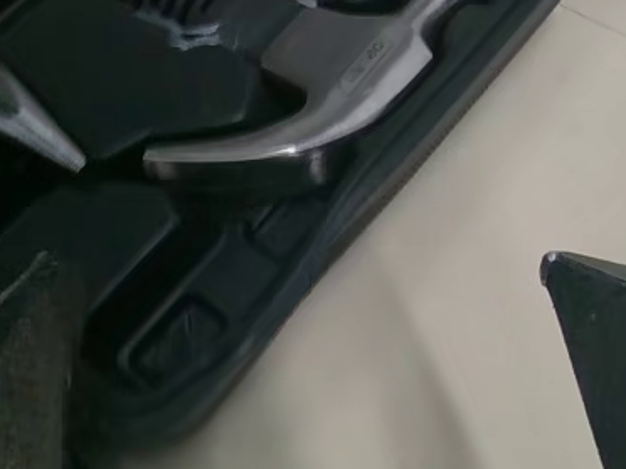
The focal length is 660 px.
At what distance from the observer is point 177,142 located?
170 mm

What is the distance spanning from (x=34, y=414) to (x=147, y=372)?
0.076 metres

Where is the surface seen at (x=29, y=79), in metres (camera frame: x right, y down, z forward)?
(-0.078, -0.043, 0.176)

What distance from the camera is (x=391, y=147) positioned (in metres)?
0.166

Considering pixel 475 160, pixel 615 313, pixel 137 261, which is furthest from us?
pixel 475 160

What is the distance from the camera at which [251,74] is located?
7.00 inches

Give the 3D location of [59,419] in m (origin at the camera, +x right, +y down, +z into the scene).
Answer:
(-0.033, 0.024, 0.085)

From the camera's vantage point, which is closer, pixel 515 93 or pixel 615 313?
pixel 615 313

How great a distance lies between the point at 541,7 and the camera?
7.53 inches

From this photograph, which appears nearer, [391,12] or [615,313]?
[615,313]

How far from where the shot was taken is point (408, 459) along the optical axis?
0.156 m

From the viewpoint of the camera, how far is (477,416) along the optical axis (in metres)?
0.161

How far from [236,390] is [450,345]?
5.4 centimetres

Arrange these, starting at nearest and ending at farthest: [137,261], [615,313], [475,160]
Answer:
1. [615,313]
2. [137,261]
3. [475,160]

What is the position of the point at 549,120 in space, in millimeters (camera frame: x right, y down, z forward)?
(70, -34, 200)

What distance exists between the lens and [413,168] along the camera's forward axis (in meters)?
0.178

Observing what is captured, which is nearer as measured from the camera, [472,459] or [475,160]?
[472,459]

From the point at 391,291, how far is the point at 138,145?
0.076 meters

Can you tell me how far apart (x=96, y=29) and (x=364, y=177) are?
8.9 centimetres

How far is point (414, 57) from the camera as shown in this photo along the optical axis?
17.8cm

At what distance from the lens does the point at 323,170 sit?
0.167 m

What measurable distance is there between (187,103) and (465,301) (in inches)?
3.51
